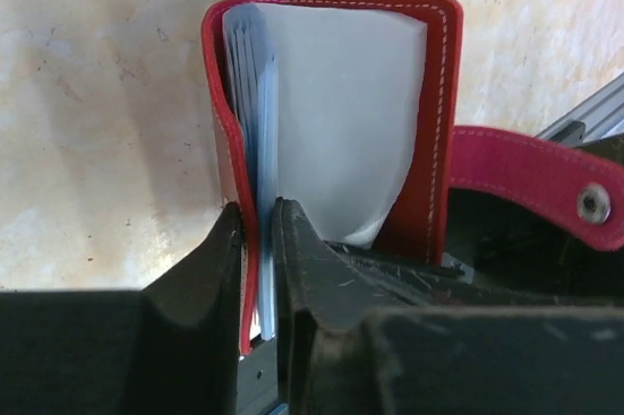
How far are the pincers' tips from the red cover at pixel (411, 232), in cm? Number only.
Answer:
5.4
